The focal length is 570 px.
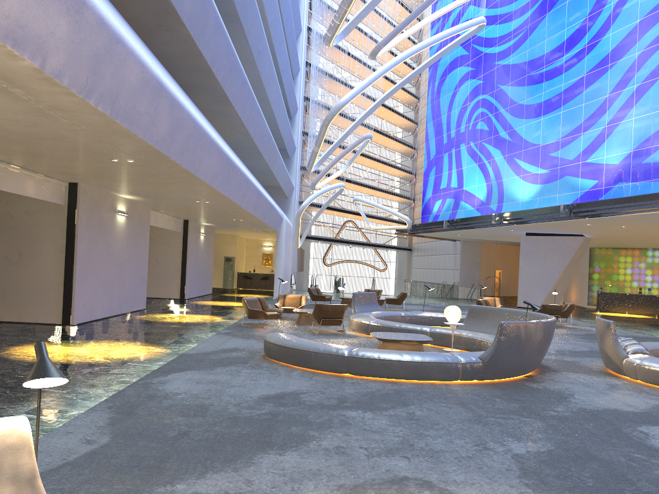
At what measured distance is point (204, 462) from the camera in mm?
4826

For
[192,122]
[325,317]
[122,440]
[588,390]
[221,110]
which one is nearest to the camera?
[122,440]

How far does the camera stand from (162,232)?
80.5 feet

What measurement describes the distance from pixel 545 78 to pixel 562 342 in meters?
17.1

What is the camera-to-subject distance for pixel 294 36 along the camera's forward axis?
1242 inches

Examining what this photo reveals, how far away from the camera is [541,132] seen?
27.6 meters

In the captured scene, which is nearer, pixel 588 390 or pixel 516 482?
pixel 516 482

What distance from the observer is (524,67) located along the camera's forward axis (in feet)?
95.3

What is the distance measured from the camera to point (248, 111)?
57.1 feet

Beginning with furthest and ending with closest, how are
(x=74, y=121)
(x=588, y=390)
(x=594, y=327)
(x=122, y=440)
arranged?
1. (x=594, y=327)
2. (x=588, y=390)
3. (x=74, y=121)
4. (x=122, y=440)

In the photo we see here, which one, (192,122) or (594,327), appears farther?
(594,327)

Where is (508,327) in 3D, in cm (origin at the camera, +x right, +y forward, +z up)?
(279, 889, -95)

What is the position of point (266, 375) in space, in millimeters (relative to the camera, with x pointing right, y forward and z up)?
(-959, 8721, -1665)

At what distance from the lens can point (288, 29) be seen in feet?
97.6

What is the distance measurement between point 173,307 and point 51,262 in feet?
22.8

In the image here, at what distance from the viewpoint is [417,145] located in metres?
58.1

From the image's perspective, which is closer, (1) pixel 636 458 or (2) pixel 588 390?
(1) pixel 636 458

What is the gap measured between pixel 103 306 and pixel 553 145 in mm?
21146

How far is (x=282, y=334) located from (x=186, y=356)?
5.71ft

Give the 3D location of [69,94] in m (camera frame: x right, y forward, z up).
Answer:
(-2.84, 6.23, 1.88)

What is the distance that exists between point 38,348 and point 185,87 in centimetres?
1543

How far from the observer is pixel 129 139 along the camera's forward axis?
850 centimetres

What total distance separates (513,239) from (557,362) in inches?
1018
